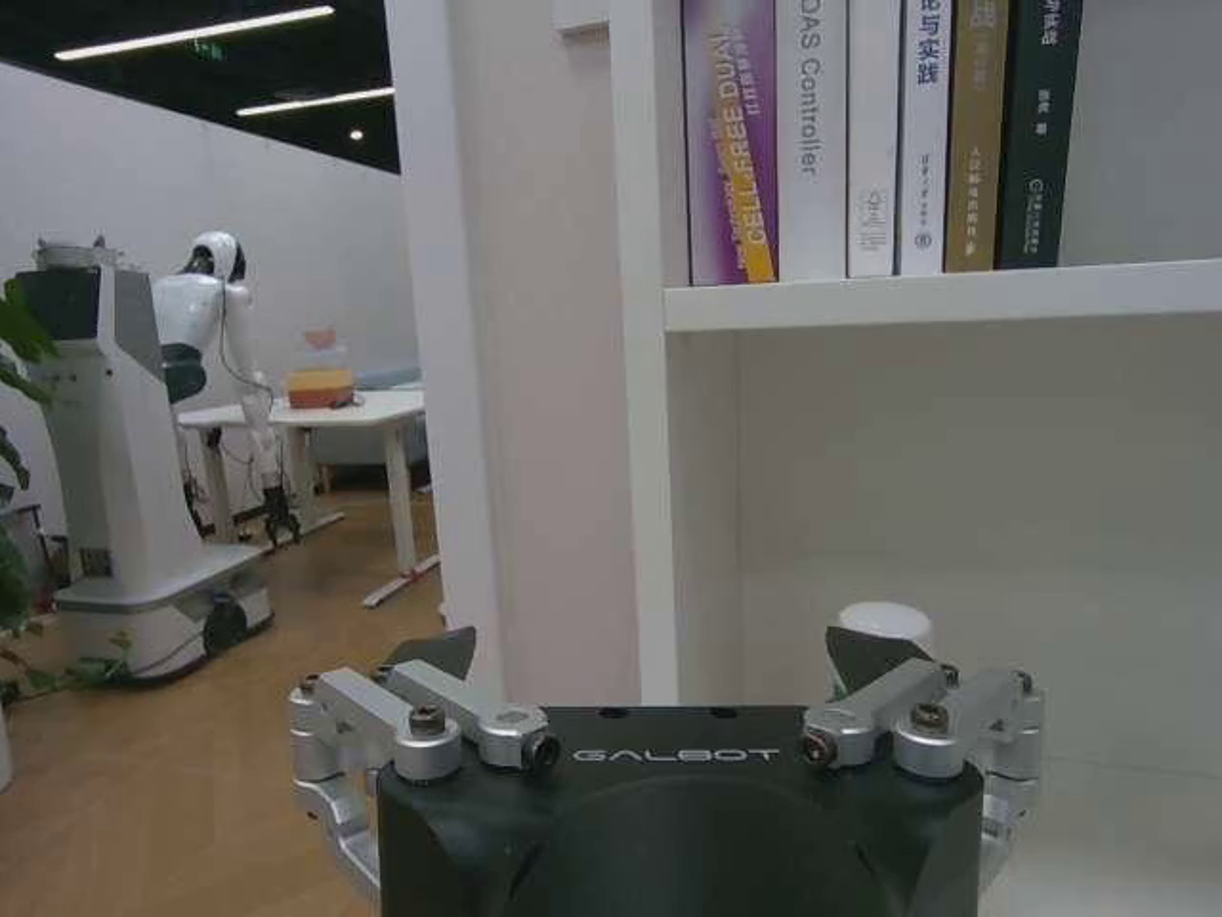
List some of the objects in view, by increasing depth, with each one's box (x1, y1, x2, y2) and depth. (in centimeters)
dark green book: [997, 0, 1083, 269]; 30.1 cm
brown book: [945, 0, 1010, 273]; 31.7 cm
white book: [775, 0, 848, 281]; 33.0 cm
white book: [899, 0, 953, 275]; 33.0 cm
white book: [848, 0, 903, 277]; 33.9 cm
purple book: [684, 0, 777, 285]; 34.2 cm
white table: [980, 758, 1222, 917]; 46.0 cm
green plant: [0, 279, 130, 695]; 182.9 cm
white humanoid robot: [19, 237, 273, 680]; 226.2 cm
white humanoid robot: [153, 231, 300, 546]; 252.8 cm
white table: [178, 388, 437, 608]; 297.1 cm
orange box: [288, 369, 355, 409]; 310.8 cm

